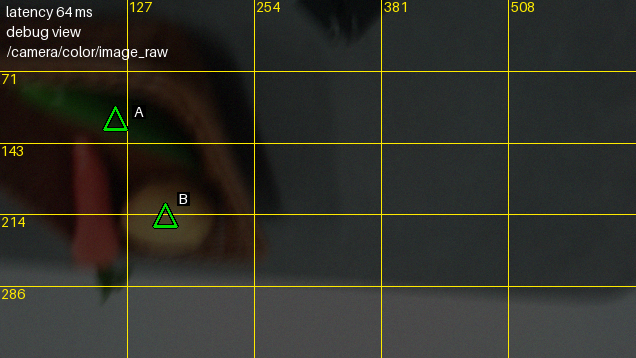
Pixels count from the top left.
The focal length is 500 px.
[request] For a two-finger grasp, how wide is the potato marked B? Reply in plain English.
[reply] 8.2 cm, roughly.
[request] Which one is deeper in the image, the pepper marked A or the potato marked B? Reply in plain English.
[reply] The potato is farther.
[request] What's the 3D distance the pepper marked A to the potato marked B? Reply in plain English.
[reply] Close to 11.5 cm.
